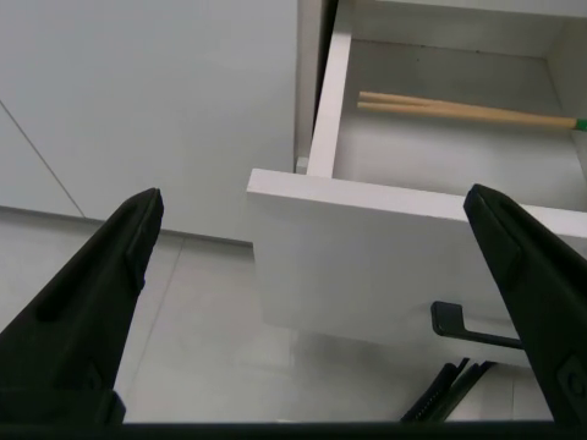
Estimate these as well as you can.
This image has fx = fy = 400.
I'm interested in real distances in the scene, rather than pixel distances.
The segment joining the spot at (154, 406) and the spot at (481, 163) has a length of 584 millimetres.
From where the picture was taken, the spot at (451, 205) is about 215 millimetres away.
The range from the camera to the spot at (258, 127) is 453 millimetres.
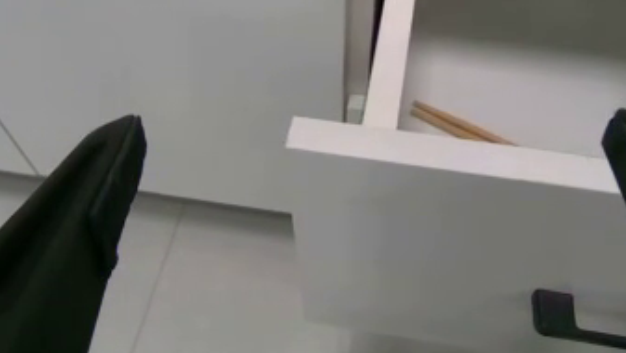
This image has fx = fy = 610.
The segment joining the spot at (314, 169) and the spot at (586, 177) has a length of 103 millimetres.
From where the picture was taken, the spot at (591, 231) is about 243 millimetres away.
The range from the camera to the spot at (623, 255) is 253 millimetres.
